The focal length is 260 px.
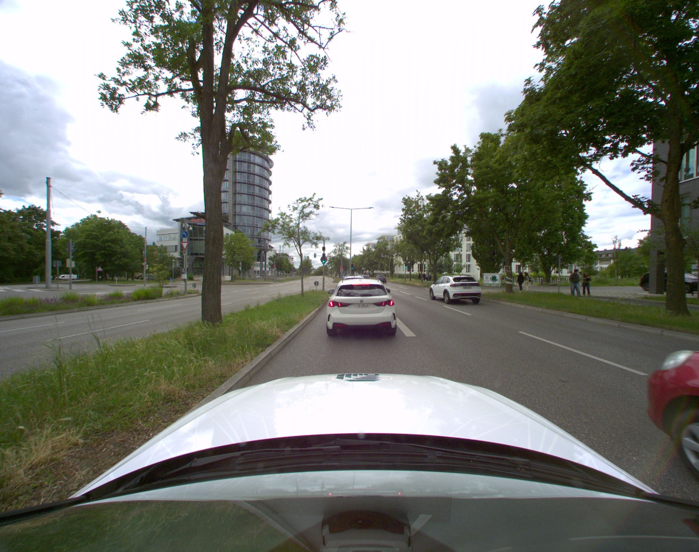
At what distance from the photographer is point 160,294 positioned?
1906 cm

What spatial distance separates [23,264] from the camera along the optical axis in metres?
53.3

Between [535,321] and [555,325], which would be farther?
[535,321]

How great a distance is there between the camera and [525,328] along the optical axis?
7276 mm

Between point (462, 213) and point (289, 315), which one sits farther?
point (462, 213)

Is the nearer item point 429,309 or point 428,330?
point 428,330

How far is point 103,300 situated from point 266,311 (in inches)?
465

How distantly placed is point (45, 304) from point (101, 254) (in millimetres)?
46913

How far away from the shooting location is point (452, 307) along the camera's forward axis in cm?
1200

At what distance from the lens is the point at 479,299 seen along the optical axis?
515 inches

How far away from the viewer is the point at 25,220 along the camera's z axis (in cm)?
5542

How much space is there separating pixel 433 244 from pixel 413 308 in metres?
20.9

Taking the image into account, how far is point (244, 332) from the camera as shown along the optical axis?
5821mm

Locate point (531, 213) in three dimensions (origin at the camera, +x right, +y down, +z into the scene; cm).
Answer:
(1132, -383, 1674)

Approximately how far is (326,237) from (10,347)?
39.4 feet

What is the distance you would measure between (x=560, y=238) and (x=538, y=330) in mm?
27449

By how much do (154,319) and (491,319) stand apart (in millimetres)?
12146

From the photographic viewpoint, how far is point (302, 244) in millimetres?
15873

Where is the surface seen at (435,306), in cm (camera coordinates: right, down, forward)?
(399, 154, 1292)

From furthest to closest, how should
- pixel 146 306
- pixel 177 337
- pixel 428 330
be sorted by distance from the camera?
1. pixel 146 306
2. pixel 428 330
3. pixel 177 337

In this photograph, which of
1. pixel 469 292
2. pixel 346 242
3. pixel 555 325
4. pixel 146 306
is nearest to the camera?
pixel 555 325

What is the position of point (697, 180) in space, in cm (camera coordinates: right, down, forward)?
(1982, -536, 1512)

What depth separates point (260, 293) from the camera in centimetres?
2583
